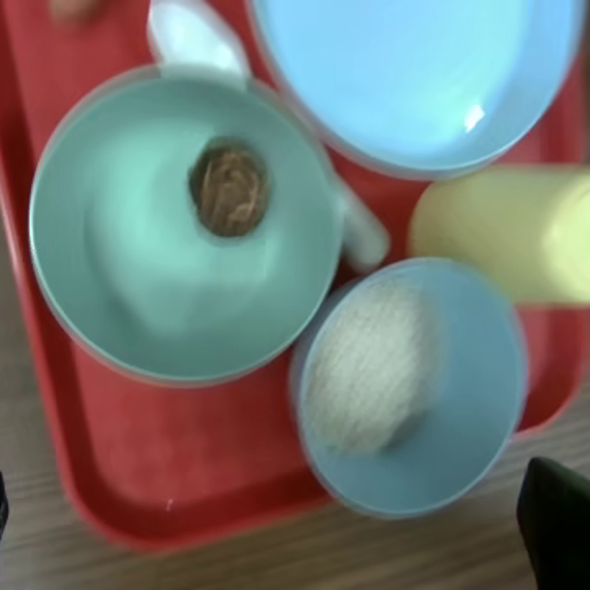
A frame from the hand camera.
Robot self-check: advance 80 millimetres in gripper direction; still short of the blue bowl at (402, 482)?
yes

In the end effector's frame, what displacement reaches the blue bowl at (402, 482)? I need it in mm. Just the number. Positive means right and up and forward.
[68, -129, 127]

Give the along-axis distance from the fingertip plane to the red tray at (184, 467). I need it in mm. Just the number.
126

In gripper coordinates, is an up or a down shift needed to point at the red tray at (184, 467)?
down

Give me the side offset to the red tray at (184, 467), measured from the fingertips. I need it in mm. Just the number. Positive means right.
-40

